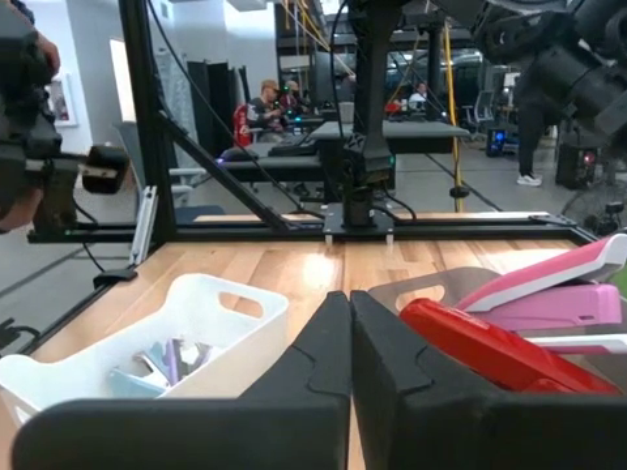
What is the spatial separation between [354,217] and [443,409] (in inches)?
28.07

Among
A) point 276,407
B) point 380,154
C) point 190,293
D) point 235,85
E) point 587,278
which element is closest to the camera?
point 276,407

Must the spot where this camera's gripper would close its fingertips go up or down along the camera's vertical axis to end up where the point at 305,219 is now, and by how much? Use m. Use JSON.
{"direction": "up", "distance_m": 0.049}

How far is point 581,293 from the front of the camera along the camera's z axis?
0.30 m

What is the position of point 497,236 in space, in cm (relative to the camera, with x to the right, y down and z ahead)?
(32.4, 0.4, 74.7)

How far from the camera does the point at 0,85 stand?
1.147 ft

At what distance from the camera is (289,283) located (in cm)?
59.7

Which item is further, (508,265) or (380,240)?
(380,240)

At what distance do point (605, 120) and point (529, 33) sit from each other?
0.445 feet

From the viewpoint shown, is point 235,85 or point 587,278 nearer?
point 587,278

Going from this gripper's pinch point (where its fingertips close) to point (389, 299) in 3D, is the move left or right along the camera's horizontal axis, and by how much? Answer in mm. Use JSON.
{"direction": "right", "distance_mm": 61}

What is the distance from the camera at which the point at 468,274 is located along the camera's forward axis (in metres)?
0.42

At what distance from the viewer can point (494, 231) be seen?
750 mm

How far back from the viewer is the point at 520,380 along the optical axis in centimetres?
31.0

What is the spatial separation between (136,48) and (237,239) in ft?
1.17

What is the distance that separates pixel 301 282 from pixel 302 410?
0.57m

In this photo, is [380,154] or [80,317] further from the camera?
[380,154]

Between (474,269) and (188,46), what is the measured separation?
5474 mm

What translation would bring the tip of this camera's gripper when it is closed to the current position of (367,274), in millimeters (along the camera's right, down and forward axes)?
(69, 39, 509)

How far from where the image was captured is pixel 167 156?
74.8 centimetres

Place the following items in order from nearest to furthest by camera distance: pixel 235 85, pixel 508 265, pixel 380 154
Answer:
1. pixel 508 265
2. pixel 380 154
3. pixel 235 85

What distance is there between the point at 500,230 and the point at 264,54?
5016mm

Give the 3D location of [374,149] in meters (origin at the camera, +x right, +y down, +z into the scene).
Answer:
(0.101, -0.141, 0.703)

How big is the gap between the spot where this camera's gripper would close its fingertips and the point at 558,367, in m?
0.27

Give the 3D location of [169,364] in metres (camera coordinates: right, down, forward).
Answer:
(-0.129, 0.116, 0.375)

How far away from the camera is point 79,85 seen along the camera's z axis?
412.9cm

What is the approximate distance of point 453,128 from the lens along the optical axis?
1.26m
